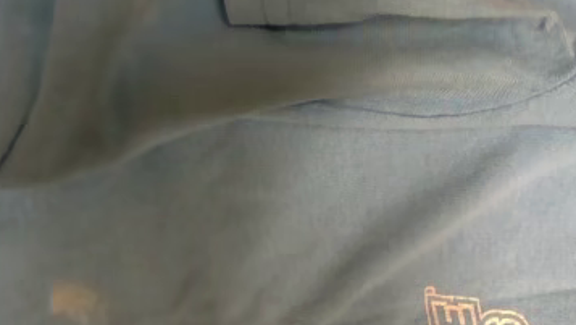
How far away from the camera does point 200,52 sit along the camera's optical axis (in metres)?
0.15

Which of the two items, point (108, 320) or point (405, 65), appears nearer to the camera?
point (405, 65)

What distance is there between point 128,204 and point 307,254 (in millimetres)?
56

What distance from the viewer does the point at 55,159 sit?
160 mm

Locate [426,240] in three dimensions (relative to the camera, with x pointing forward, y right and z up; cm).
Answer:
(16.4, 4.5, -2.5)

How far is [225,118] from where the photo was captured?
0.16m

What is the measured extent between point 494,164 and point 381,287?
0.177ft

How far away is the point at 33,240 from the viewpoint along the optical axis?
16.6 centimetres

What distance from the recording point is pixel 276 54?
151 mm

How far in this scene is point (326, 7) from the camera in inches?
5.82

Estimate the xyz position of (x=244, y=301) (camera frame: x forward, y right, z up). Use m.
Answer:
(0.170, -0.014, -0.045)

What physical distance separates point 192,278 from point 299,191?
0.144ft

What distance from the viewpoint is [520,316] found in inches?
6.54

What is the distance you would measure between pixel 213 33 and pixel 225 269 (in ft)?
0.23

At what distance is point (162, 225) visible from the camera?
0.16 m

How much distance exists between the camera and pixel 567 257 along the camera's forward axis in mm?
164

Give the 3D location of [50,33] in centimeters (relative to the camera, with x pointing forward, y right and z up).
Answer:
(15.2, -6.2, 3.4)

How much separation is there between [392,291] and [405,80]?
2.70 inches

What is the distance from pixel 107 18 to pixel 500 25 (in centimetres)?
10.9
